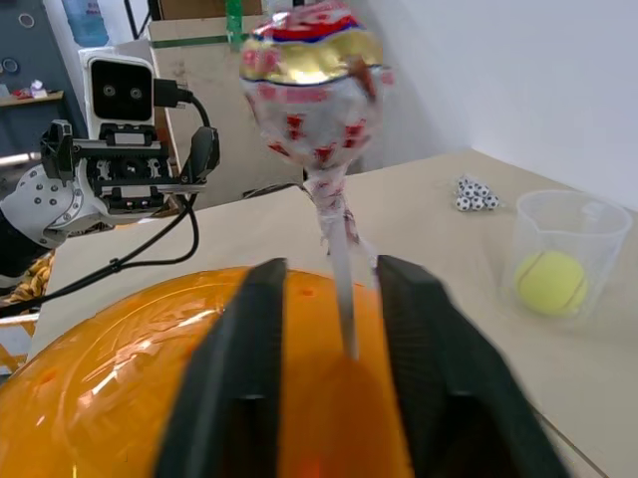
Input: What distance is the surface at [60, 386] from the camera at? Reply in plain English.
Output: 11.6 cm from the camera.
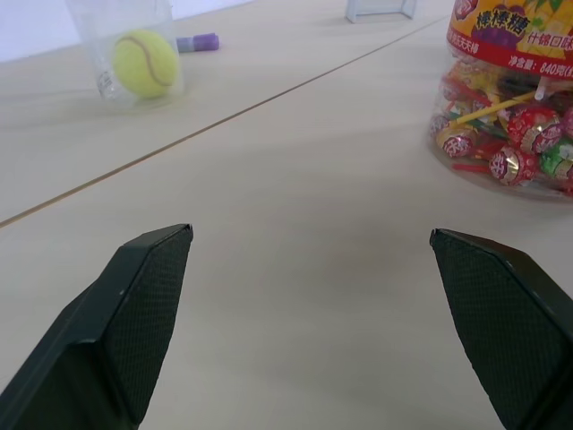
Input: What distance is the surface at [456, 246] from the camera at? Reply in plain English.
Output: 9.0 cm from the camera.
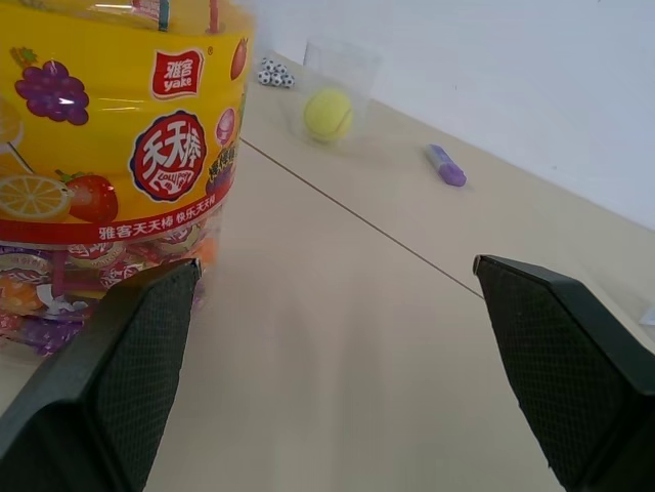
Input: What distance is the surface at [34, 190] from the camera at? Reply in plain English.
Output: 10.8 cm from the camera.
